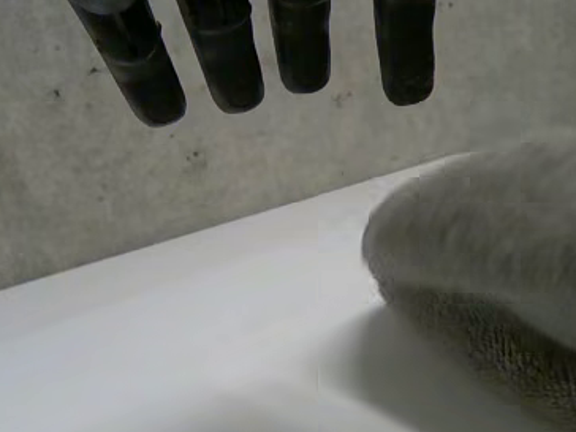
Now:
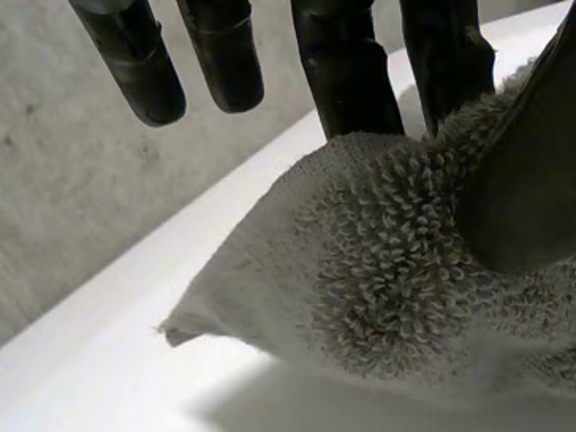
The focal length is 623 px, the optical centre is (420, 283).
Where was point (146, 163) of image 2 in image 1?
[190, 168]
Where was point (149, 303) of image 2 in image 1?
[135, 308]
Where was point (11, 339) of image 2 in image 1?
out of view
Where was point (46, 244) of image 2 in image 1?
[49, 212]
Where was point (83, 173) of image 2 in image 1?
[120, 153]
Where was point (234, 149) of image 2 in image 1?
[285, 188]
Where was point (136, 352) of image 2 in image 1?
[98, 356]
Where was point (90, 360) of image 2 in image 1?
[40, 349]
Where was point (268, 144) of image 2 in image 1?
[320, 195]
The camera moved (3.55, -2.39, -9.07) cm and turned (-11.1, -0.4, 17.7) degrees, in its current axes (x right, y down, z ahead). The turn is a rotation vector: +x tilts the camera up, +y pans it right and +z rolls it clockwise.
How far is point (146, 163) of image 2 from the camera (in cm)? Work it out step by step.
In image 1: (190, 168)
Lens distortion: small
Corrected for the turn = (190, 168) rotated by (11.1, 0.4, -17.7) degrees = (141, 120)
Shift in y = 120 − 163 = -43 px
Pixels from centre = 120 − 283 = -163 px
Depth = (focal length × move down − pixels from centre × move ahead) ÷ shift = (623 × (-2.39) − (-163) × (-9.07)) ÷ (-43) = (-1488.97 − 1478.41) ÷ (-43) = -2967.38 ÷ (-43) = 69.0 cm
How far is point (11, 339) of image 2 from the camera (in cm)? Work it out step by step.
In image 1: out of view, so can't triangulate
Estimated depth ≈ 60.4 cm
